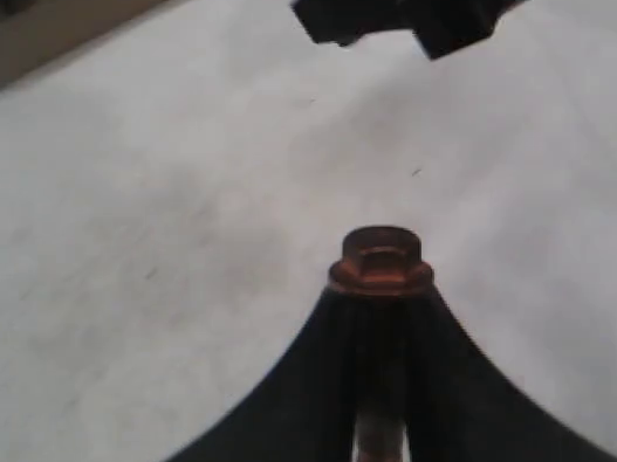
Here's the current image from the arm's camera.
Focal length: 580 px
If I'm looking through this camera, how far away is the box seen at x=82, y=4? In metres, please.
It's roughly 0.336 m from the lens.

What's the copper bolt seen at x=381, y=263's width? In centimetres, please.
1.6 cm or so.

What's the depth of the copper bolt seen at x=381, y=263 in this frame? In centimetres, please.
The camera is 10.6 cm from the copper bolt seen at x=381, y=263.

